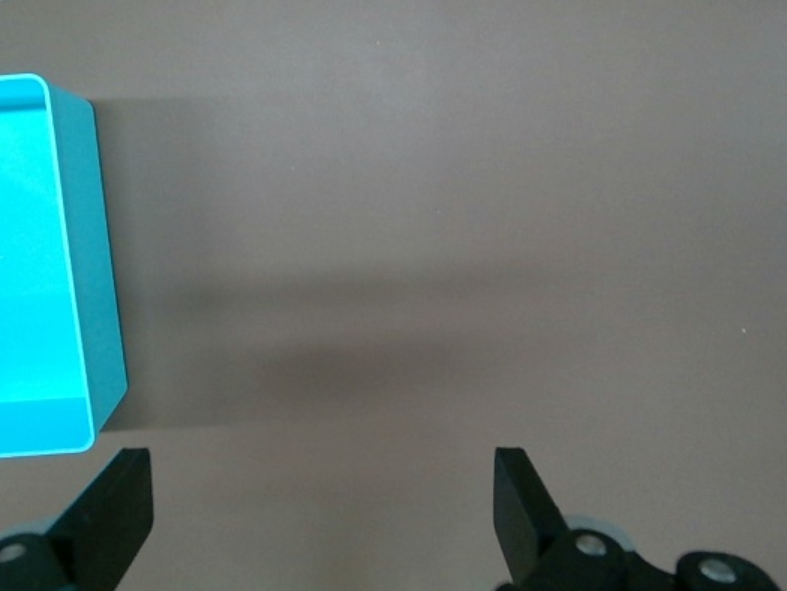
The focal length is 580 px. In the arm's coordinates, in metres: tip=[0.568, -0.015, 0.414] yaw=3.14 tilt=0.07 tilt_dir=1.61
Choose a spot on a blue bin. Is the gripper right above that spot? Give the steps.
Blue bin: at (78, 261)
Spot straight below the gripper: (349, 234)
Offset right in the image ≈ -0.227 m
Offset up in the image ≈ -0.005 m
Image right, in the arm's axes = (cos(yaw), sin(yaw)) = (cos(3.14), sin(3.14)) = (-1.000, 0.002)
Image up, in the arm's axes = (-sin(yaw), cos(yaw)) = (-0.002, -1.000)
Move = offset right × image right + offset up × image up = -0.227 × (-1.000, 0.002) + (-0.005) × (-0.002, -1.000) = (0.227, 0.005) m
Goal = tip + move = (0.568, -0.015) + (0.227, 0.005) = (0.795, -0.010) m
Distance to move = √(0.227² + 0.005²) = 0.227 m
Lined up (within 0.02 m)? 0.227 ≥ 0.02, so no
